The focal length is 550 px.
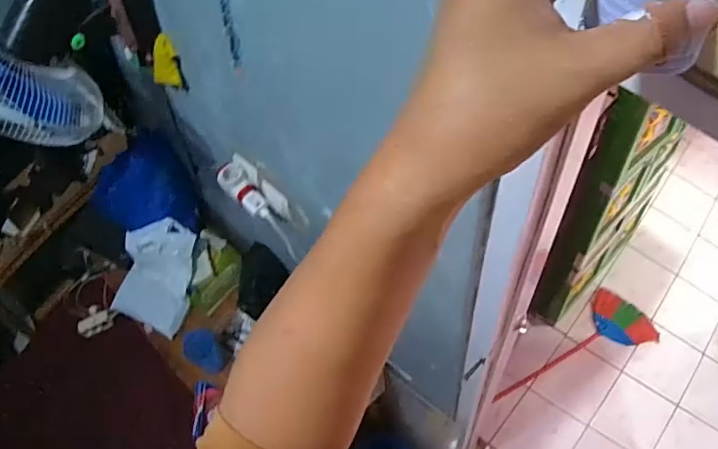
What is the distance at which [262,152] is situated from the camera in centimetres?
100.1

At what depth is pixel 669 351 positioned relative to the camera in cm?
206.5

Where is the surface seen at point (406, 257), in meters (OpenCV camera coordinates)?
(0.020, 0.014, 0.232)

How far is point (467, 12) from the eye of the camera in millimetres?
181

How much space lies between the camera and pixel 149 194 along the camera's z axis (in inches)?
66.84

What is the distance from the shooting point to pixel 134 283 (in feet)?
5.347

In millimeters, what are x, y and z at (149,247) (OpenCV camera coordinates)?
(-651, 73, 1577)

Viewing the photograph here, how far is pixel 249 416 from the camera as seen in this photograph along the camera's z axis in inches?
11.49

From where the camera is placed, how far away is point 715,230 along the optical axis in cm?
234.4

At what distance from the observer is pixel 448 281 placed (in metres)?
0.747

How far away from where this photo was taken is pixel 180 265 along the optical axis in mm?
1564
